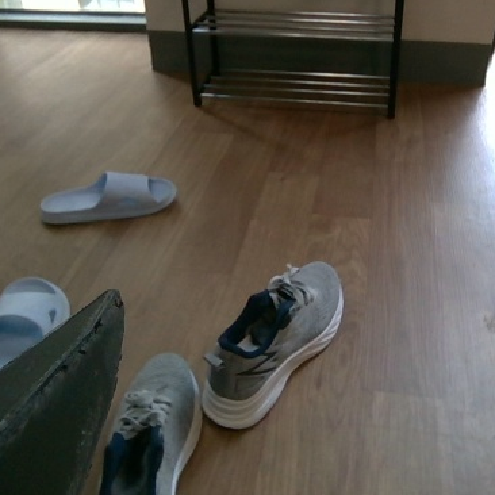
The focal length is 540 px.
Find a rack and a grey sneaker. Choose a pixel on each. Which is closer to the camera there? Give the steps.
Rack: pixel (364, 87), depth ≈ 145.9 cm
Grey sneaker: pixel (286, 323), depth ≈ 62.9 cm
Comparison: 62.9 < 145.9
Answer: grey sneaker
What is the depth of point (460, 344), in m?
0.722
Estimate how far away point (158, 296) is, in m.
0.792
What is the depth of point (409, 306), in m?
0.775
